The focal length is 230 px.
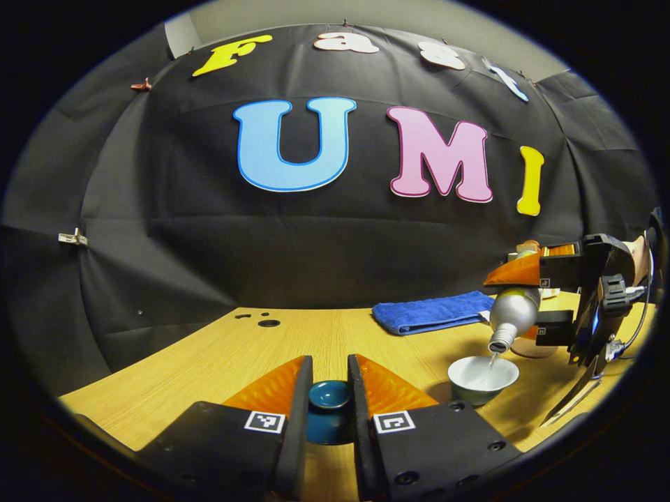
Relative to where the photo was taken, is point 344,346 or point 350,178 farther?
point 350,178

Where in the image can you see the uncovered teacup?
(484,380)

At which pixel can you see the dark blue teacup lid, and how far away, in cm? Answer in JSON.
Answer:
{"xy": [329, 402], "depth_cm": 9.0}

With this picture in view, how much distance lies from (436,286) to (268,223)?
541 mm

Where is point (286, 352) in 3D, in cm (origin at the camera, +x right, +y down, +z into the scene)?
(-8.4, 20.2, 34.8)

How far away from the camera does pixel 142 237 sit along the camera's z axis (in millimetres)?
458

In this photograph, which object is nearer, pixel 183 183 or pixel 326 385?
pixel 326 385

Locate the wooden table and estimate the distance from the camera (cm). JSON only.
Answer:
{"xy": [276, 345], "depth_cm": 37.5}

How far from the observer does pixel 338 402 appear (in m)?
0.090

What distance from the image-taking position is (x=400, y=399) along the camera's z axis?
77mm

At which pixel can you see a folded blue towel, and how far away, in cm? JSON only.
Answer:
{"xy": [431, 312], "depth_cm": 47.8}

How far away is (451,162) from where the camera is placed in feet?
1.778

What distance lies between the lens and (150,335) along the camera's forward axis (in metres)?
0.435

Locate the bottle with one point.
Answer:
[512, 315]

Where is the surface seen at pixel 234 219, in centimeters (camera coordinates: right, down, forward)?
(-26.2, -9.4, 53.9)

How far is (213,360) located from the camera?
278 mm

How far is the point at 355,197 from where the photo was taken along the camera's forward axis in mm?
556

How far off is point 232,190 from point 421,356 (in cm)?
59.3

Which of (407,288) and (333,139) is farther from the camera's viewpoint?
(407,288)

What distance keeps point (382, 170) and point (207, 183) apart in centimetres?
46.7

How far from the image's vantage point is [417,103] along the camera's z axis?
1.648ft

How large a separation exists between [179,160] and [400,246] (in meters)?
0.693
